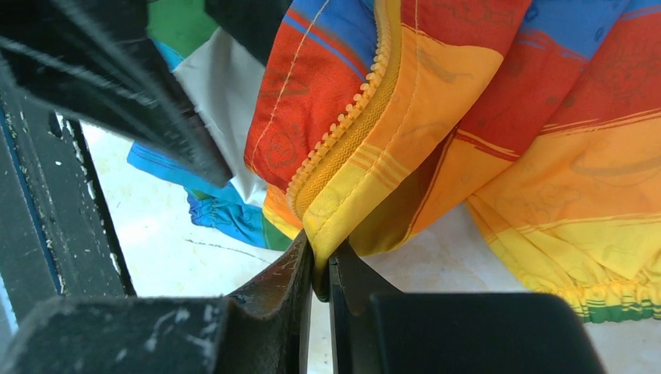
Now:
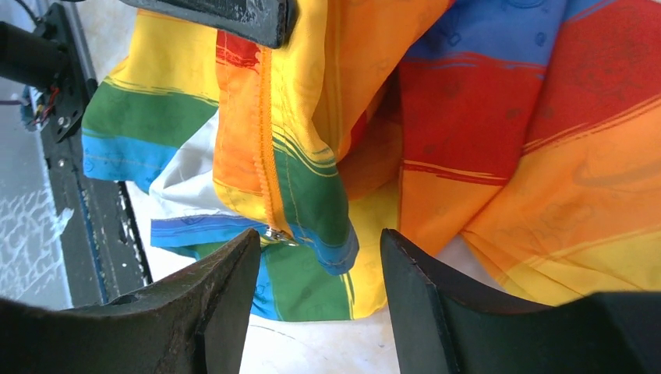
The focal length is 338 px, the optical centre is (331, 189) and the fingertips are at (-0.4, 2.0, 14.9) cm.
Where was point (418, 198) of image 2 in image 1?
[454, 164]
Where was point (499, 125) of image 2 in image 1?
[537, 108]
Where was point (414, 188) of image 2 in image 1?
[454, 154]
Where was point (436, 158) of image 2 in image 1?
[482, 131]
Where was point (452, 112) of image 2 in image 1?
[508, 89]
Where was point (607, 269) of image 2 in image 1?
[576, 243]
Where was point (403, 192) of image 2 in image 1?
[445, 157]
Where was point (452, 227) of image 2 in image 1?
[467, 192]
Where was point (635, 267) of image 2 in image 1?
[597, 244]
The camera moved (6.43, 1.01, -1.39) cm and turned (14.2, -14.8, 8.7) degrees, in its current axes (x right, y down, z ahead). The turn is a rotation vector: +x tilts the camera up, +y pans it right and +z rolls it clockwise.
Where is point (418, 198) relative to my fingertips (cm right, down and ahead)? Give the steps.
Same point in image 1: (454, 164)
Lens distortion: small
Corrected for the turn = (454, 164) rotated by (-14.2, 14.8, -8.7) degrees = (568, 222)
Parallax in x = 568 - 418 = 150 px
Pixels from centre = 568 - 331 = 237 px
Depth = (focal length × move right - pixels from centre × move ahead) / parallax = (338 × 6.43 - 237 × (-1.39)) / 150 = (2173.34 - (-329.43)) / 150 = 2502.77 / 150 = 16.7 cm
Right of the camera = (x - centre x) × depth / focal length = (418 - 331) × 16.7 / 338 = 4.3 cm
Down from the camera = (y - centre y) × depth / focal length = (198 - 189) × 16.7 / 338 = 0.4 cm
From the fingertips = (right, down, depth) - fingertips = (4.3, 0.4, 16.7) - (-0.4, 2.0, 14.9) = (4.7, -1.6, 1.8) cm
Between the fingers? no
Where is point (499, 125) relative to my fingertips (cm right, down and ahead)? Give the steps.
Same point in image 1: (537, 108)
Lens distortion: small
Corrected for the turn = (537, 108) rotated by (-14.2, 14.8, -8.7) degrees = (656, 143)
Parallax in x = 656 - 499 = 157 px
Pixels from centre = 656 - 331 = 325 px
Depth = (focal length × move right - pixels from centre × move ahead) / parallax = (338 × 6.43 - 325 × (-1.39)) / 157 = (2173.34 - (-451.75)) / 157 = 2625.09 / 157 = 16.7 cm
Right of the camera = (x - centre x) × depth / focal length = (499 - 331) × 16.7 / 338 = 8.3 cm
Down from the camera = (y - centre y) × depth / focal length = (125 - 189) × 16.7 / 338 = -3.2 cm
From the fingertips = (right, down, depth) - fingertips = (8.3, -3.2, 16.7) - (-0.4, 2.0, 14.9) = (8.7, -5.2, 1.8) cm
Between the fingers? no
